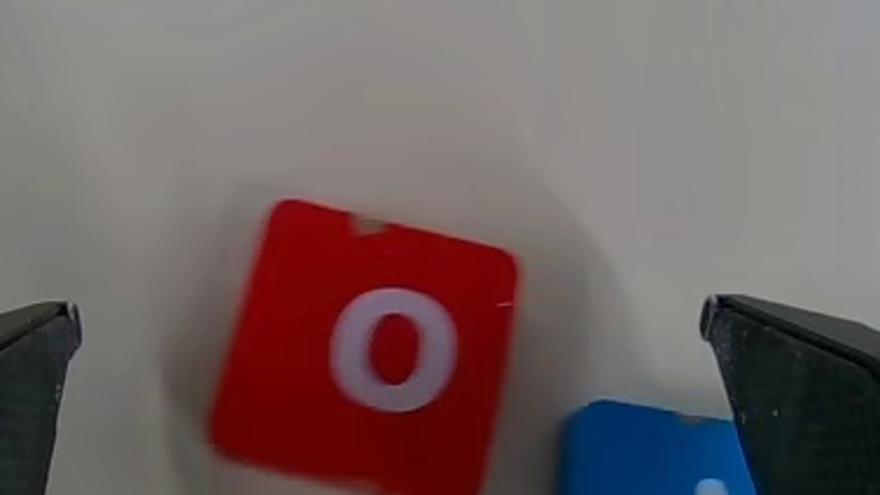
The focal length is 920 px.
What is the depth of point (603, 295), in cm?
12.7
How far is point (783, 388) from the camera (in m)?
0.086
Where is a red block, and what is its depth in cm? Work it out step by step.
Location: (367, 363)
Opposite edges: (240, 322), (500, 387)
Apparent size = sqrt((500 - 240)^2 + (387 - 322)^2) = 268 px
Real size ≈ 3.3 cm
Depth = focal length * real size / apparent size = 920 * 3.3 / 268 = 11.3 cm
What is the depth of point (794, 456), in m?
0.084
